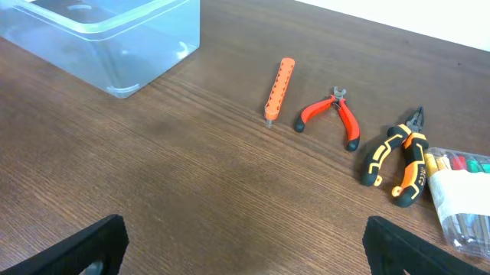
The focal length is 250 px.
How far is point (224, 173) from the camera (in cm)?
25.3
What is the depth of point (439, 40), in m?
0.481
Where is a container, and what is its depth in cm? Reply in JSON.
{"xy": [115, 41], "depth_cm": 26.1}
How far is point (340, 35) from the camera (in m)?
0.467
